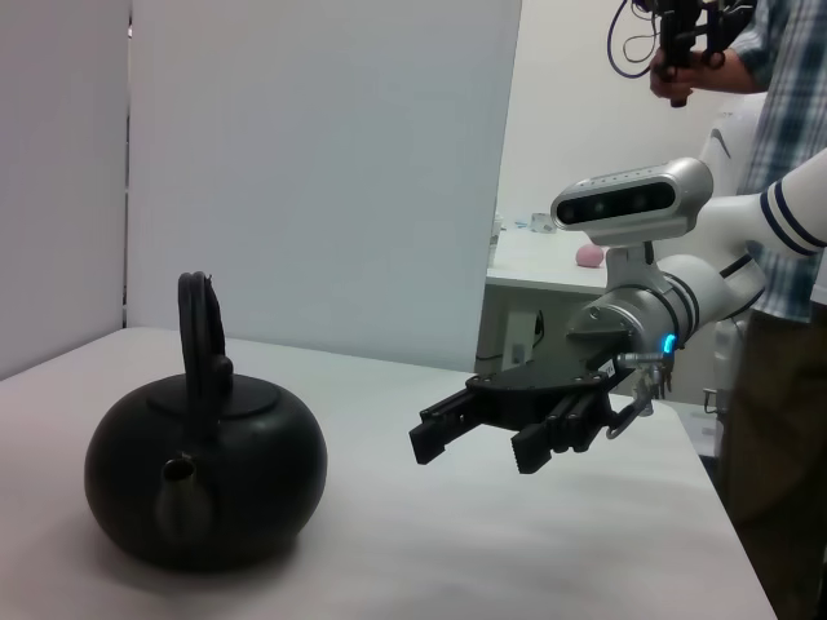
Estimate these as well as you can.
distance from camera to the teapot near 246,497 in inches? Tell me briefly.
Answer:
15.8 inches or so.
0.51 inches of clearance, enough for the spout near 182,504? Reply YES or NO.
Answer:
NO
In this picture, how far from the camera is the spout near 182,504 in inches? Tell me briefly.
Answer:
Around 14.0 inches.
